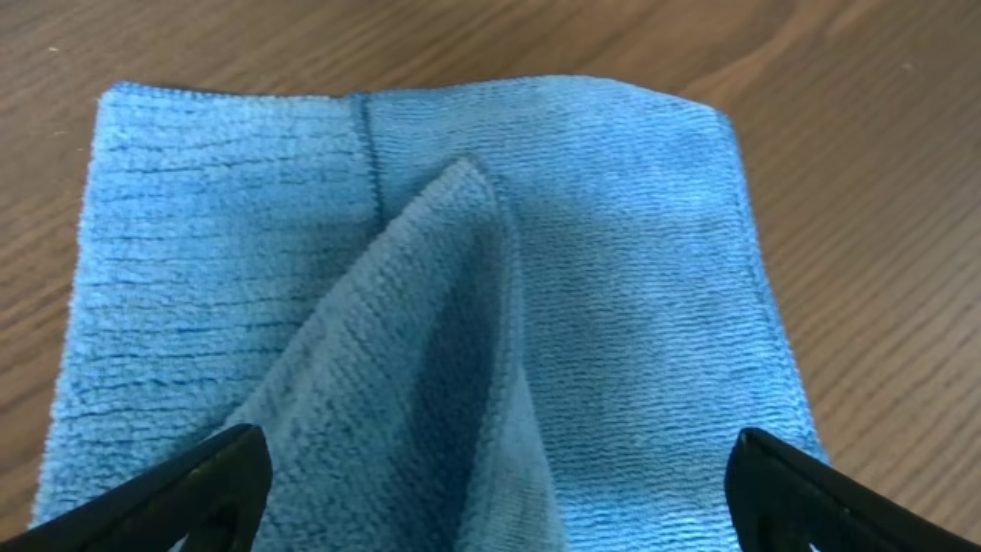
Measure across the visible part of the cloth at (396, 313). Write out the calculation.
Real size ~ 20.7 cm
Edge pixels: (71, 313), (776, 313)
Apparent size = 776 - 71 = 705 px
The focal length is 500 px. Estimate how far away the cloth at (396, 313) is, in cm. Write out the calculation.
Distance = focal length * real size / apparent size = 500 * 20.7 / 705 = 14.7 cm
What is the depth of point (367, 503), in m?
0.120
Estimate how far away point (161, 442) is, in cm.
13.3
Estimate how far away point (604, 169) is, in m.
0.160
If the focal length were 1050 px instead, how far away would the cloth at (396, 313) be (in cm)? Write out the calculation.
Distance = focal length * real size / apparent size = 1050 * 20.7 / 705 = 30.8 cm
